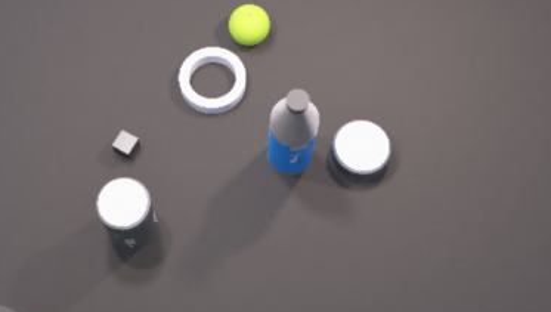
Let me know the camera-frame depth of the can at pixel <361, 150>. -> I'd estimate 123.3 cm.
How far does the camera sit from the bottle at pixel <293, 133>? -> I'd estimate 110.6 cm.
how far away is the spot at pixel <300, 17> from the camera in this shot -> It's 134.6 cm away.
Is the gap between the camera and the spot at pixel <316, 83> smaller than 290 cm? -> Yep
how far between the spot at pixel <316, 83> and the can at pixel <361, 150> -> Approximately 14.1 cm.
